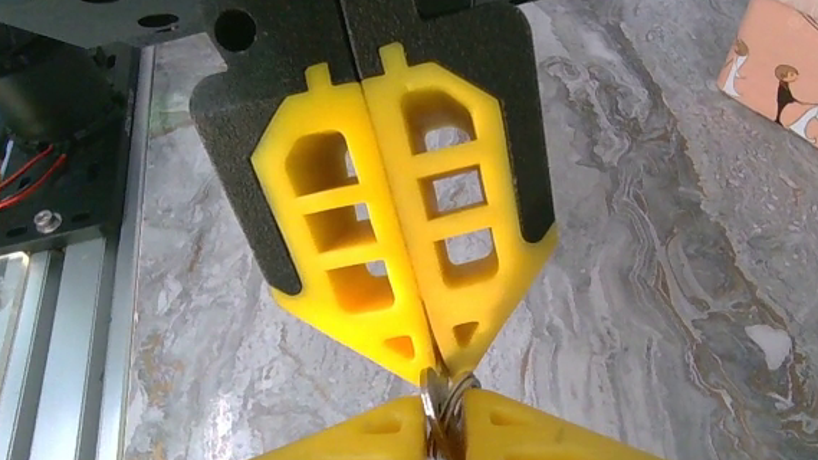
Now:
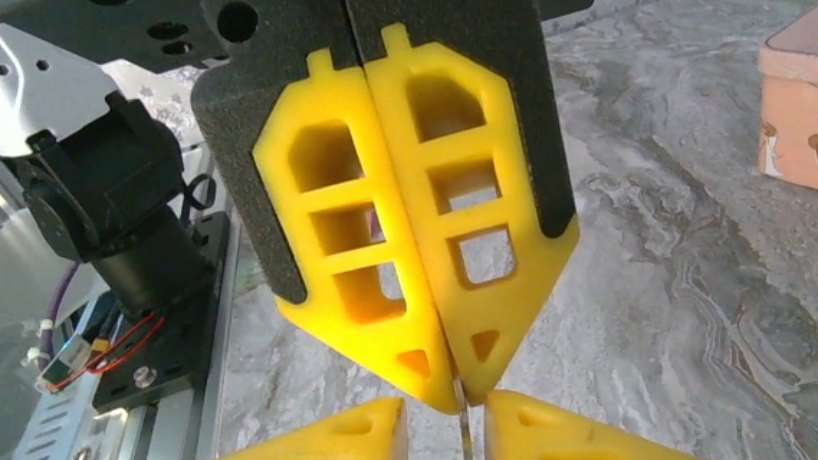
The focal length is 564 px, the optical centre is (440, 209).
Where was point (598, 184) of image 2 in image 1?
[557, 70]
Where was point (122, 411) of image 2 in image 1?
[23, 255]
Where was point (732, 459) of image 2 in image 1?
[638, 373]
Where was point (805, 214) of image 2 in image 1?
[749, 142]
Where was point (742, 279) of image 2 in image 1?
[679, 201]
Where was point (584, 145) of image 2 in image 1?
[548, 20]
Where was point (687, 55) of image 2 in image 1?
out of view
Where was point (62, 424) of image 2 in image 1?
out of view
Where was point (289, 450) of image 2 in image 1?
on the gripper
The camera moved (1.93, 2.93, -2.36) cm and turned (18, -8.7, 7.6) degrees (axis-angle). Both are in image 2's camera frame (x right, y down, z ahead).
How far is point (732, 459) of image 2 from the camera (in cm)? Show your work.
Same point in image 1: (638, 373)
Lens distortion: small
With the camera's turn undone = (638, 373) rotated by (-18, 8.7, -7.6) degrees = (822, 572)
Parallax in y = 572 - 459 = 113 px
Pixels from centre = 572 - 209 = 363 px
Depth = (focal length × move down - pixels from centre × move ahead) / parallax = (564 × 2.93 - 363 × (-2.36)) / 113 = (1652.52 - (-856.68)) / 113 = 2509.2 / 113 = 22.2 cm
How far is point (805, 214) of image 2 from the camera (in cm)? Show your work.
Same point in image 1: (749, 142)
Lens distortion: small
With the camera's turn undone = (749, 142) rotated by (-18, 8.7, -7.6) degrees = (871, 272)
Parallax in x = 871 - 805 = 66 px
Pixels from centre = 871 - 440 = 431 px
Depth = (focal length × move right - pixels from centre × move ahead) / parallax = (564 × 1.93 - 431 × (-2.36)) / 66 = (1088.52 - (-1017.16)) / 66 = 2105.68 / 66 = 31.9 cm
